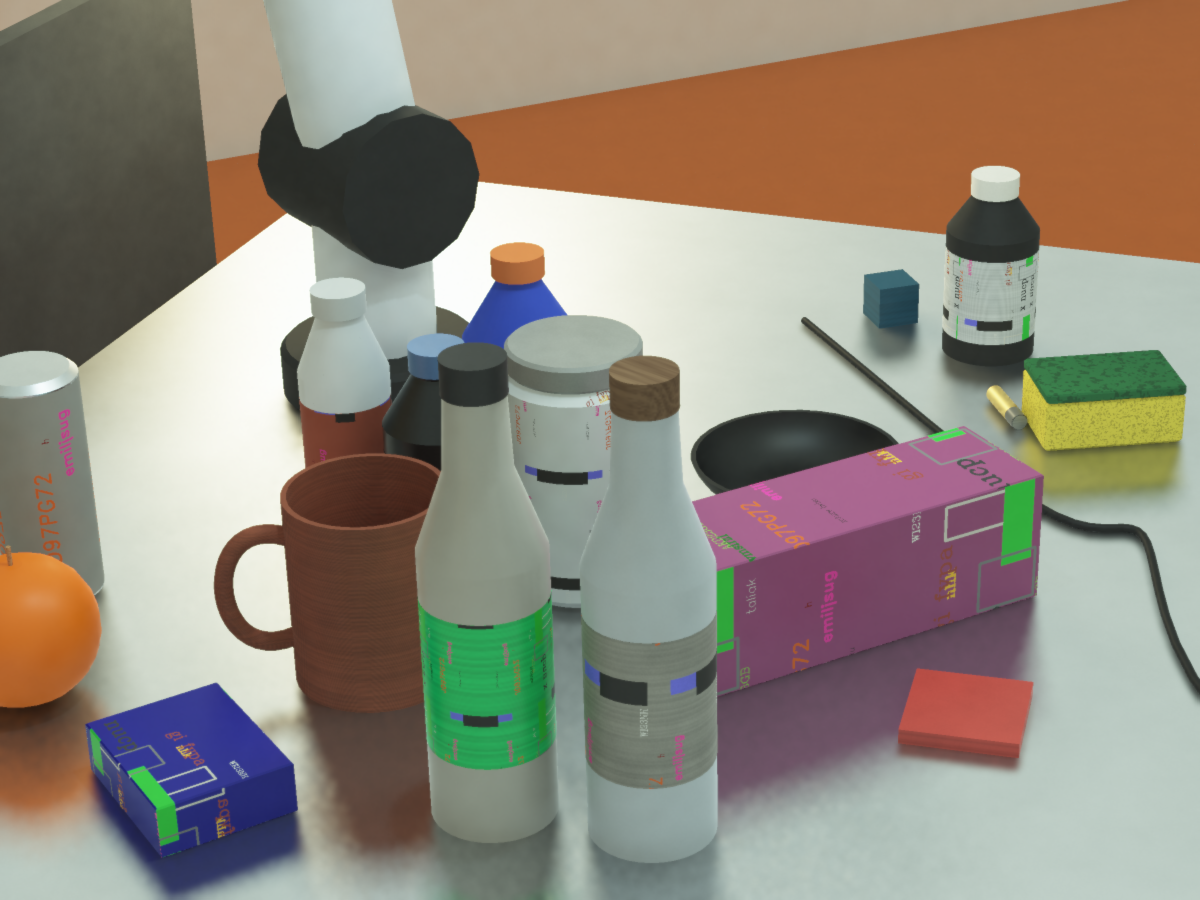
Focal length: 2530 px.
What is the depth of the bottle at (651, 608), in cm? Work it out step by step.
True span ≈ 5.9 cm
Edges: (581, 610), (716, 608)
Apparent span = sqrt((716 - 581)^2 + (610 - 608)^2) = 135 px
Depth = focal length * true span / apparent span = 2530 * 5.9 / 135 = 110.6 cm
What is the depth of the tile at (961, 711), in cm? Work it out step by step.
True span ≈ 5.9 cm
Edges: (906, 705), (1026, 720)
Apparent span = sqrt((1026 - 906)^2 + (720 - 705)^2) = 121 px
Depth = focal length * true span / apparent span = 2530 * 5.9 / 121 = 123.4 cm
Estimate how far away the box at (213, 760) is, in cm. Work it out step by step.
True span ≈ 8.0 cm
Edges: (111, 794), (272, 741)
Apparent span = sqrt((272 - 111)^2 + (794 - 741)^2) = 169 px
Depth = focal length * true span / apparent span = 2530 * 8.0 / 169 = 119.8 cm
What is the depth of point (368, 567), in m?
1.225
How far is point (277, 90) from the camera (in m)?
4.588
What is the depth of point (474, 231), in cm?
185.3
